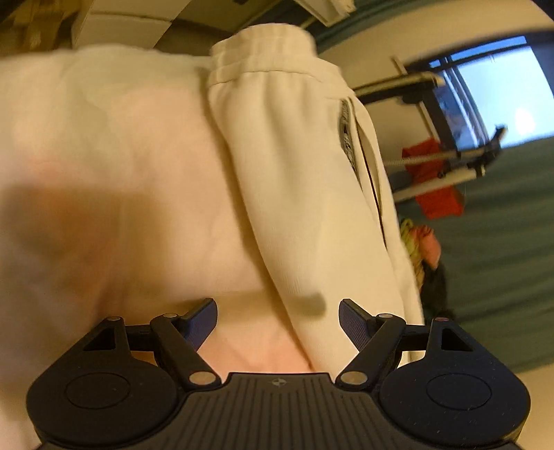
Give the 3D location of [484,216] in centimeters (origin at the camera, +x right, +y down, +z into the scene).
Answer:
(121.9, -13.5, 117.2)

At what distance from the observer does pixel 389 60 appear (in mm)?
1164

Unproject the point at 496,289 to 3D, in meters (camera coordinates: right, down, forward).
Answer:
(1.419, 0.331, 1.218)

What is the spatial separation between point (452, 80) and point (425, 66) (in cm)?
21.2

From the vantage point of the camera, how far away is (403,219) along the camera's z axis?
4.324 feet

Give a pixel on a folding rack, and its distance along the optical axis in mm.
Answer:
(446, 166), 862 mm

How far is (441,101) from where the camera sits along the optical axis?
121.4cm

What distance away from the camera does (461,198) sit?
96.5 centimetres

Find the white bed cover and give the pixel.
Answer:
[103,166]

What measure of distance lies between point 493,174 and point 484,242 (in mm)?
418

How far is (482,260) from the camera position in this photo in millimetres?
1239

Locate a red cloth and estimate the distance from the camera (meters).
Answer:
(439, 203), 0.959 meters

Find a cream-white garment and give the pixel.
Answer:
[305,180]

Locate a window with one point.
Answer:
(495, 93)

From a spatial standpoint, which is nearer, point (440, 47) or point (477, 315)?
point (440, 47)

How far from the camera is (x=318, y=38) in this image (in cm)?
118.3

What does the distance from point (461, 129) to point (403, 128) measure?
0.415 m

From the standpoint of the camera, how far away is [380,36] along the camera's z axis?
111.3 cm

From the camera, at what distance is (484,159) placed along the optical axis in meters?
0.690

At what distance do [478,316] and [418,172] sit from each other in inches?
46.03
